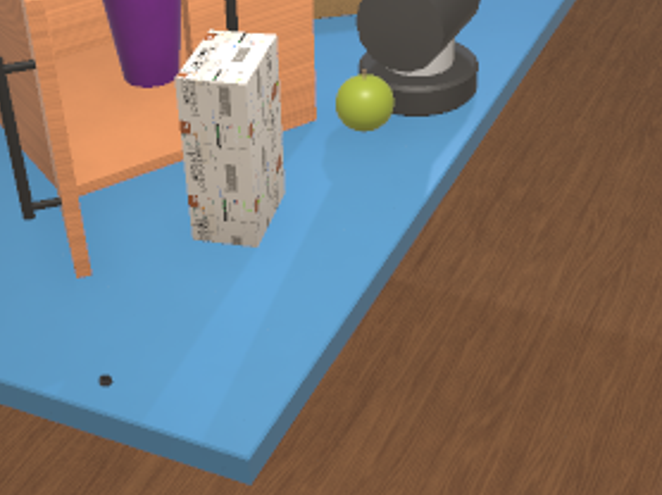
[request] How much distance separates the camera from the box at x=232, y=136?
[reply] The distance from the camera to the box at x=232, y=136 comes out to 104 centimeters.
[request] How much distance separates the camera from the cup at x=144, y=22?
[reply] The distance from the camera to the cup at x=144, y=22 comes out to 128 centimeters.
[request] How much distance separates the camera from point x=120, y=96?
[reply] The distance from the camera to point x=120, y=96 comes out to 132 centimeters.
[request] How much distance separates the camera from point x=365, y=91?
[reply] The distance from the camera to point x=365, y=91 comes out to 123 centimeters.
